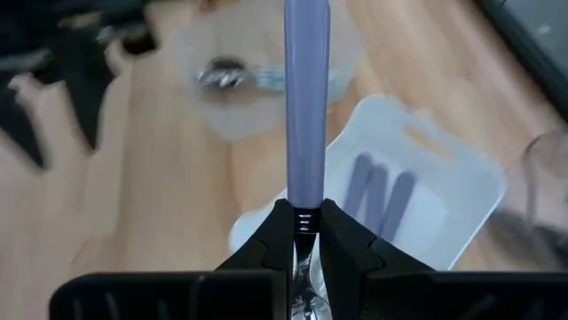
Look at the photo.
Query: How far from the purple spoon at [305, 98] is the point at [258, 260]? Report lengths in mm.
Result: 56
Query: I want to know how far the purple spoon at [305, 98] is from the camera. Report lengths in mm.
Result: 96
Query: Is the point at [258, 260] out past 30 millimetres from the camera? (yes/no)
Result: Yes.
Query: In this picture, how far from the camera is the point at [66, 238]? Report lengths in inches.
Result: 12.6
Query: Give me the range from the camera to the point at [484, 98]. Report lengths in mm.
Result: 356
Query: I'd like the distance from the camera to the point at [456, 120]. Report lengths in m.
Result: 0.345
